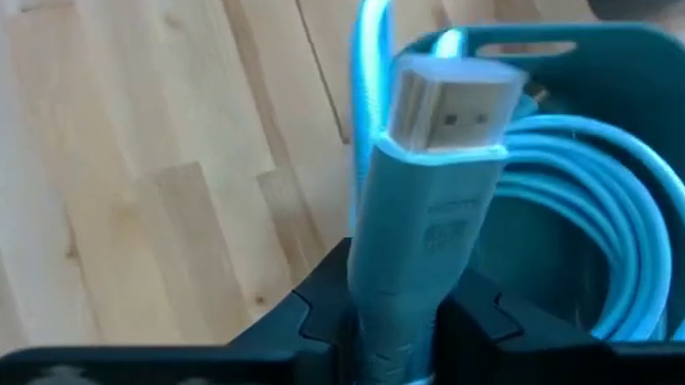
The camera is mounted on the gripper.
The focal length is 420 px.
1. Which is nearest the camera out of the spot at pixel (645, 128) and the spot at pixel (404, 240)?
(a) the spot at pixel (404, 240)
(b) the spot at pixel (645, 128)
a
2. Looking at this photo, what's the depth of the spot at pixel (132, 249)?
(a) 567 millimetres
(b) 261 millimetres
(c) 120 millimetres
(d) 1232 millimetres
b
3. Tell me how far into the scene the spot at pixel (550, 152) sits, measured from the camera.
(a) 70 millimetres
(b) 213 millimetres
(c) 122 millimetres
b
